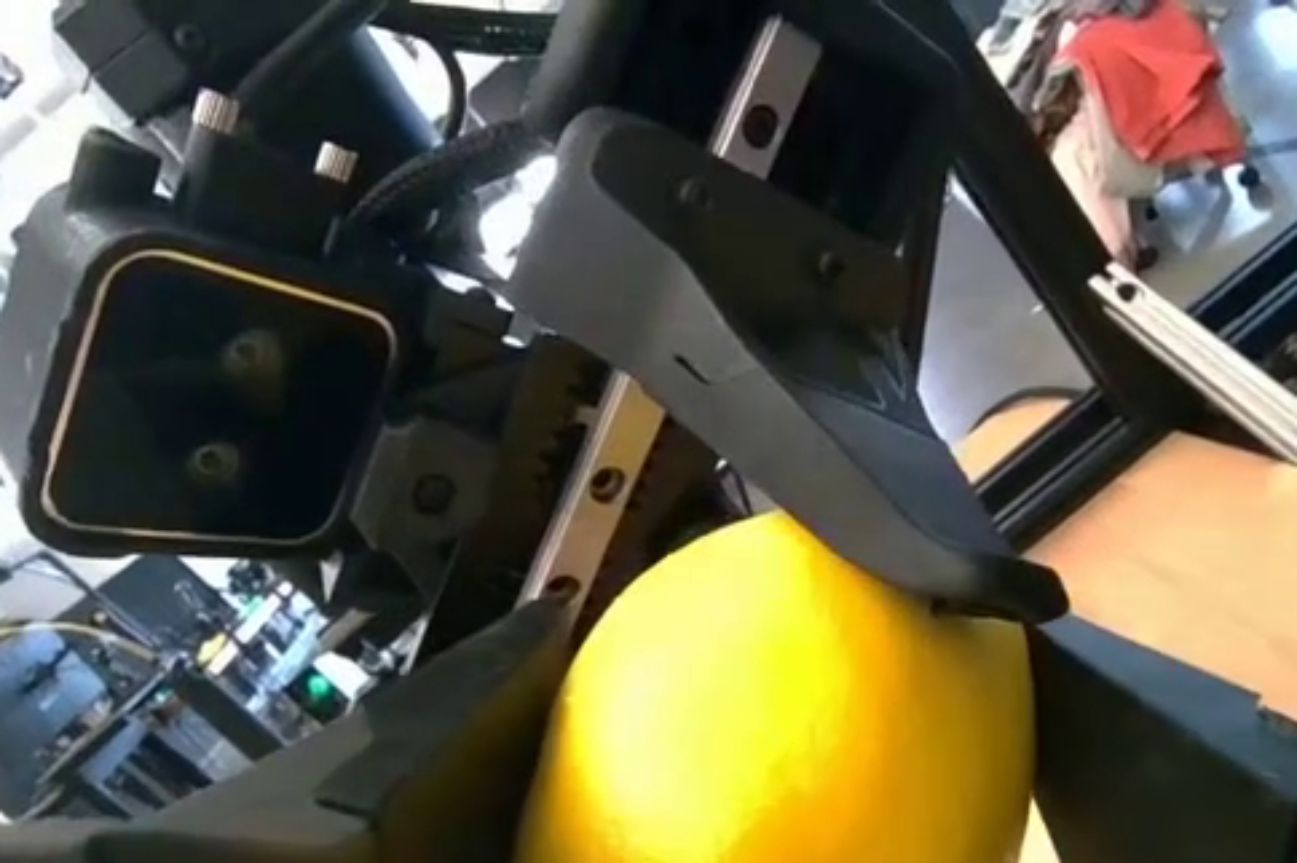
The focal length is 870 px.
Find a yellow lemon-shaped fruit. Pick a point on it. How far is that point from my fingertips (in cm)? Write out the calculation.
Where the fingertips would meet: at (797, 643), depth ~ 11.0 cm
Yellow lemon-shaped fruit: at (783, 786), depth ~ 7.4 cm
Ahead = object depth - fingertip depth = 7.4 - 11.0 = -3.6 cm
Right of the fingertips ~ -0.4 cm
Down from the fingertips ~ 0.6 cm
Total distance = sqrt(ahead**2 + right**2 + down**2) = sqrt((-3.6)**2 + (-0.4)**2 + 0.6**2) = 3.7 cm
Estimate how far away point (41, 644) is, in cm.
385.0
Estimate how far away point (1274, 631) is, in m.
0.353
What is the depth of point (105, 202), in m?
0.132
